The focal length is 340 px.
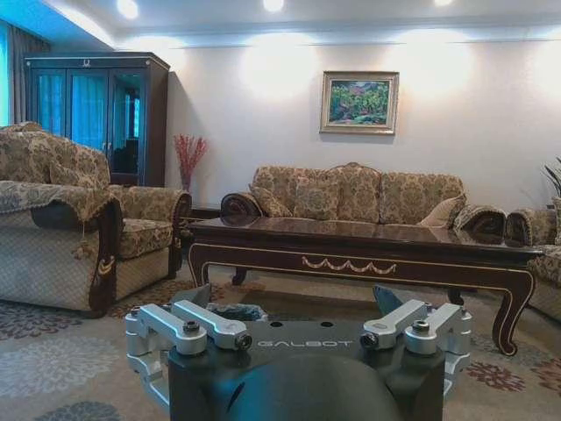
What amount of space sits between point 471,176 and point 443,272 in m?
2.33

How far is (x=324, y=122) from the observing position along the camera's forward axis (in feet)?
12.28

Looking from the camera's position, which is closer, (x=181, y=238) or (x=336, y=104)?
(x=181, y=238)

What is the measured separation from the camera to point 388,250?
5.449 ft

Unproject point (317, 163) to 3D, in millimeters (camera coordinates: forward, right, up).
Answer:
(3787, 459, 543)

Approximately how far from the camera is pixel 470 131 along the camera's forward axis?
348.5cm

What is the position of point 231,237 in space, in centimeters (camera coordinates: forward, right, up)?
(179.4, -23.0, -12.7)

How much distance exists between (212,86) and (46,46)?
217.6 cm

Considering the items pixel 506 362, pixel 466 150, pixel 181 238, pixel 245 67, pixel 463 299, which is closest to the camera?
pixel 506 362

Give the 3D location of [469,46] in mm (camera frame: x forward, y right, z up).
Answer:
(3449, 1961, 1684)

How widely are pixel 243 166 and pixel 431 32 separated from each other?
7.929 ft

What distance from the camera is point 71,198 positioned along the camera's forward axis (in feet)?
5.15

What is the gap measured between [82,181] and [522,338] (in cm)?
275.5

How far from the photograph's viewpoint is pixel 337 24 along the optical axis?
3655mm

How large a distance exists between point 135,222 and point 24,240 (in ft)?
1.93

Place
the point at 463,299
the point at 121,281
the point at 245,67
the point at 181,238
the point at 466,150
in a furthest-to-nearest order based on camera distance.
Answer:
the point at 245,67 > the point at 466,150 > the point at 181,238 > the point at 463,299 > the point at 121,281

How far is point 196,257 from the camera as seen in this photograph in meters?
1.85

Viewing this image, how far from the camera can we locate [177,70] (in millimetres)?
4012

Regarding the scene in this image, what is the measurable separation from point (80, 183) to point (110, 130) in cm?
181.8

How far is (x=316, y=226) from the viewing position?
202.9cm

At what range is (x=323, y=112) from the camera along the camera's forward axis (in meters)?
3.74

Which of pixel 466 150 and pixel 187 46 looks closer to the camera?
pixel 466 150

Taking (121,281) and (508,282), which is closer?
(508,282)
